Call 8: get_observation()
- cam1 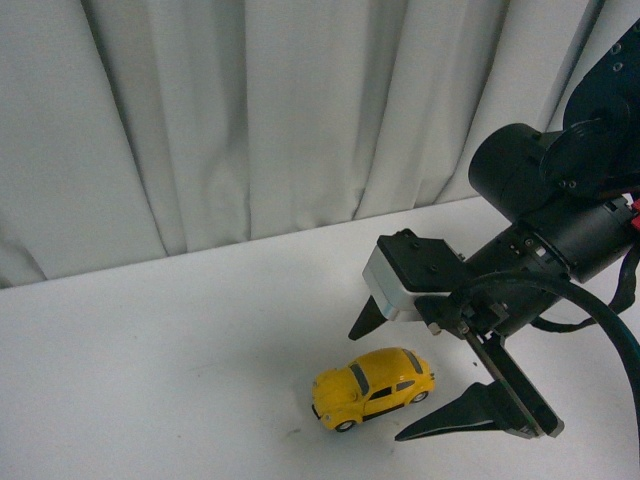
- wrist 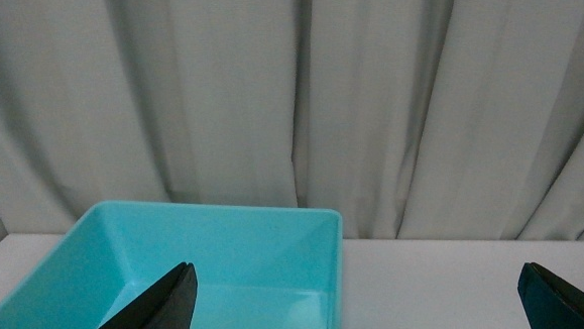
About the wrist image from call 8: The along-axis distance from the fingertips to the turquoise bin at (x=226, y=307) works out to 216 millimeters.
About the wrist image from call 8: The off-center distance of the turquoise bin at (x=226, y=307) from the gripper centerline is 100 millimeters to the left.
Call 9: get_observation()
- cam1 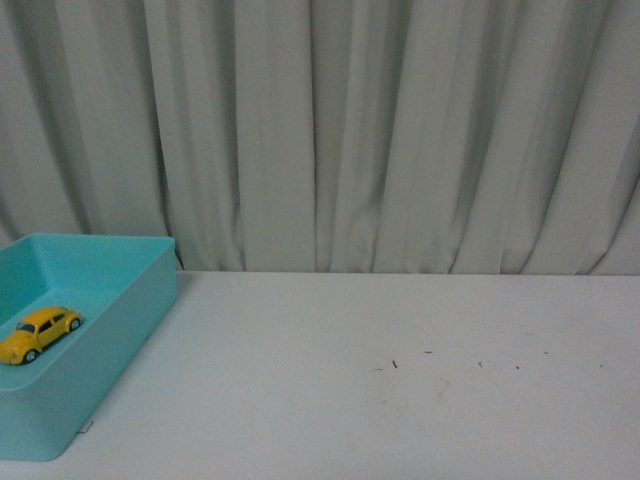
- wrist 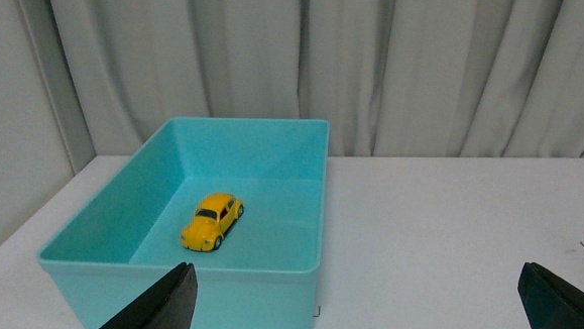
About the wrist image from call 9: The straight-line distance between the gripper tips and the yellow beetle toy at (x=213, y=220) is 397 millimeters.
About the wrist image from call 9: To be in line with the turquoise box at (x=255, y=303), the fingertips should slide 59 millimeters to the left.
